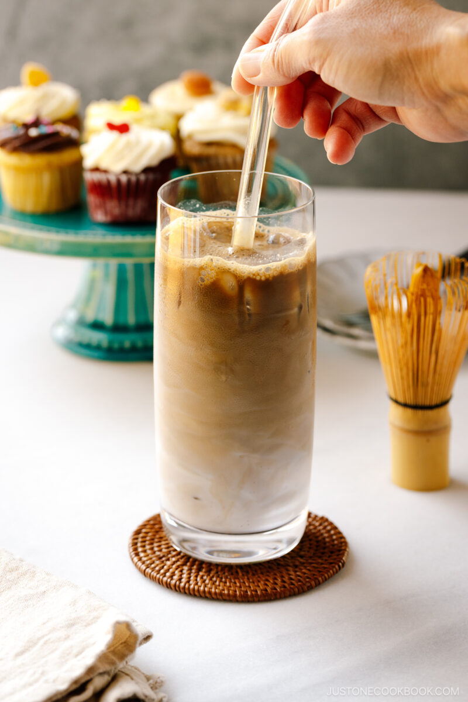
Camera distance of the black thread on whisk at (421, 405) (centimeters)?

60.6 centimeters

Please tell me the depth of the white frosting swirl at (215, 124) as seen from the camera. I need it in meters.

0.874 meters

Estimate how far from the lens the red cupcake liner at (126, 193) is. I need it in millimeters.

792 millimeters

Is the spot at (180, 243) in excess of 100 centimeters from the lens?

No

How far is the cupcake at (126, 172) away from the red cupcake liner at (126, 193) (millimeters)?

16 millimeters

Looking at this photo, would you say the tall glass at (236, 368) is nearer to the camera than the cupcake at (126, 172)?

Yes

